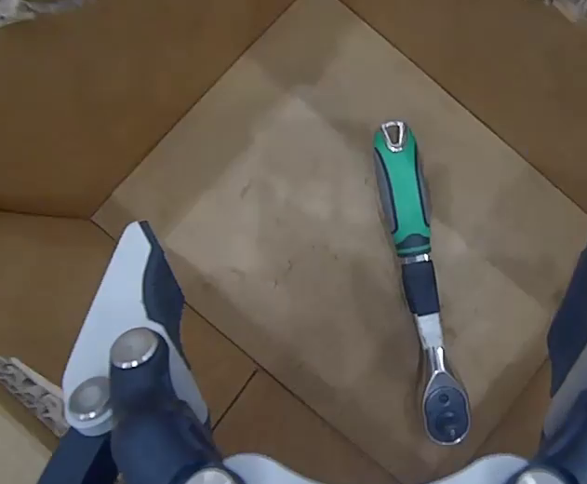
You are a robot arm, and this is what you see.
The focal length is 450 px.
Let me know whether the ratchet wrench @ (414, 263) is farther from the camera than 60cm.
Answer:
nope
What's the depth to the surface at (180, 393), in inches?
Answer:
3.4in
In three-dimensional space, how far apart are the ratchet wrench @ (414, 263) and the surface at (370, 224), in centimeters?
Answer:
4.0cm
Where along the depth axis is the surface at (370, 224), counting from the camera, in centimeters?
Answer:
29.4cm
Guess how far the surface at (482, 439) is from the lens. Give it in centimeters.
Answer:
28.7cm
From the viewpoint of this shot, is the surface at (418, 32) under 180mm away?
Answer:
nope
